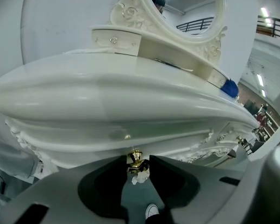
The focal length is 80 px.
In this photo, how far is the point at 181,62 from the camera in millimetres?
362

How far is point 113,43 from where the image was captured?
221 mm

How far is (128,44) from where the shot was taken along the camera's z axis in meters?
0.234

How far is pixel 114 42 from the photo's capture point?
218mm

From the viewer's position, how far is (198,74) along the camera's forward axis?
404 mm

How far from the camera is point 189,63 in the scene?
35.0cm

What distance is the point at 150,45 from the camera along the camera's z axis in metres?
0.273

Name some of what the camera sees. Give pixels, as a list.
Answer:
- small gold knob (135, 158)

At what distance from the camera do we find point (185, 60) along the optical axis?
0.338 metres

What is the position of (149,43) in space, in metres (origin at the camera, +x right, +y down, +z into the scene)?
(0.035, -0.260, 0.260)
